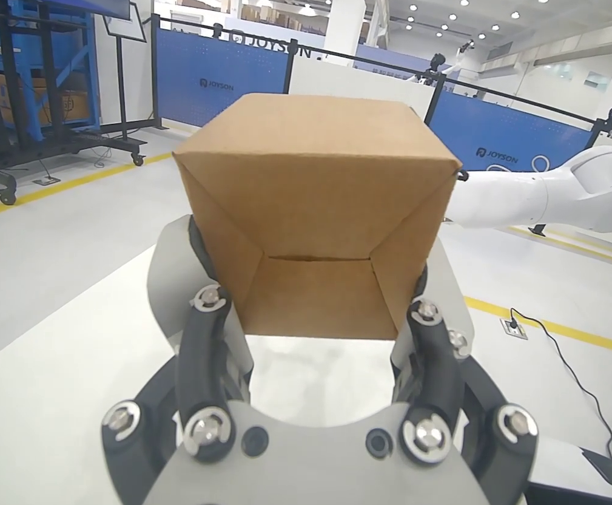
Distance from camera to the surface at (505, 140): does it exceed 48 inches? yes
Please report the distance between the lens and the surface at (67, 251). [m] 1.355 meters
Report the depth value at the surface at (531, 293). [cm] 186.2 centimeters
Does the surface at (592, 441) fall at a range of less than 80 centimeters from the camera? no
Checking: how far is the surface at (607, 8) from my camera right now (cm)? 345.8 centimeters
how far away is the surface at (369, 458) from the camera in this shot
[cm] 5.8 centimeters
